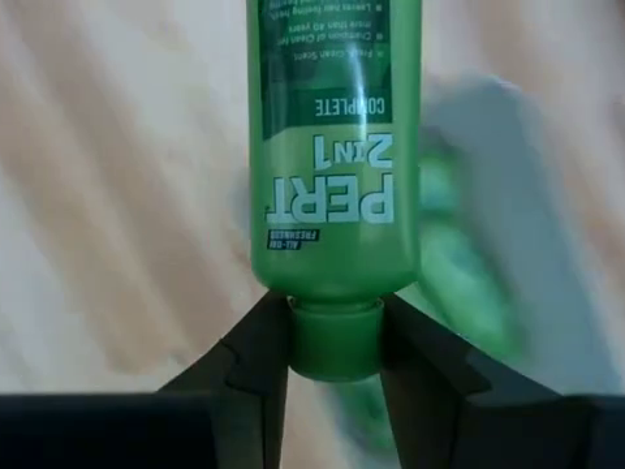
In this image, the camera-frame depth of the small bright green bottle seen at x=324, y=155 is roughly 0.079 meters.
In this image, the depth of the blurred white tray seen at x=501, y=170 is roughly 0.248 meters.
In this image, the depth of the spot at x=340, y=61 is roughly 0.077 meters.
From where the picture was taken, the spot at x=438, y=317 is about 0.246 meters away.
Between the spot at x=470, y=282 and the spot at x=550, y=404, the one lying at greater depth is the spot at x=470, y=282.
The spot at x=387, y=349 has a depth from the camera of 0.090 meters.
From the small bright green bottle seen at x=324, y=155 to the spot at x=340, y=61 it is 0.017 meters.
